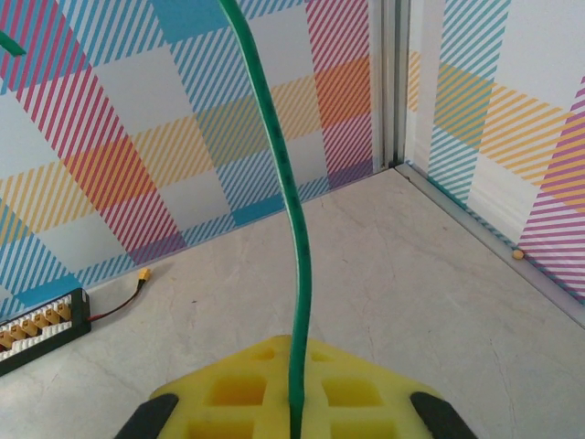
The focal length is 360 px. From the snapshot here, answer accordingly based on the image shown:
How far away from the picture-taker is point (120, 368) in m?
0.399

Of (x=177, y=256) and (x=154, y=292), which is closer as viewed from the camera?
(x=154, y=292)

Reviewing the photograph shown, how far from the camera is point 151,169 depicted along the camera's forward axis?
49.6 centimetres

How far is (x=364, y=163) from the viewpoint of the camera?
2.065ft

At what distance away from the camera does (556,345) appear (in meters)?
0.332

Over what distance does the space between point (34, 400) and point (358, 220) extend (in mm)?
437

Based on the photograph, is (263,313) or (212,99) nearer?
(263,313)

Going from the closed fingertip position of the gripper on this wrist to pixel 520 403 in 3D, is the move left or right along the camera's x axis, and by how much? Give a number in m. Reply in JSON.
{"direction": "right", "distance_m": 0.197}

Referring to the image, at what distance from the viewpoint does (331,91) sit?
0.525m

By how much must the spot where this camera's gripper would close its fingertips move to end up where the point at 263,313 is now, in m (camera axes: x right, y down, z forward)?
(-0.030, 0.072, 0.324)

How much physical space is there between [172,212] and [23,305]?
0.275m

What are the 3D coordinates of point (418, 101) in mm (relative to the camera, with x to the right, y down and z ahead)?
(187, -172, 514)

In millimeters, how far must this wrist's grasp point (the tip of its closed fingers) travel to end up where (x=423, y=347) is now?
306

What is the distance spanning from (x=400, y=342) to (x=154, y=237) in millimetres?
394

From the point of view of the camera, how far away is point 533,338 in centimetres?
34.0

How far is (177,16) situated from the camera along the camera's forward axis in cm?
40.0

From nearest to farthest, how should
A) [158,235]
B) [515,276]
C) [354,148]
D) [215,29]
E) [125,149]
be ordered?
[515,276] < [215,29] < [125,149] < [158,235] < [354,148]

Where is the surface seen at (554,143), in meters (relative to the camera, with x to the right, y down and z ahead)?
(0.255, -0.074, 0.341)

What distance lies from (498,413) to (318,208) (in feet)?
1.063

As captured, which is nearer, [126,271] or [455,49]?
[455,49]

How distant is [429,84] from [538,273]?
271mm

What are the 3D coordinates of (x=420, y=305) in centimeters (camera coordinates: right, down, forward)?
(14.4, 9.1, 38.8)

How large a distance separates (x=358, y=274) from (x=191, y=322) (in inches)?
8.17

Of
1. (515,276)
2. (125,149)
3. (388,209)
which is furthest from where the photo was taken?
(388,209)

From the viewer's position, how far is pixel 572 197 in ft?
1.127

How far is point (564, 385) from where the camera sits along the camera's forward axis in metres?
0.307

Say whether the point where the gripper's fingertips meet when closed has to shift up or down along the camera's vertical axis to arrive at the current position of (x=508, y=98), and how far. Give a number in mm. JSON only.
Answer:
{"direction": "up", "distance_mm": 162}
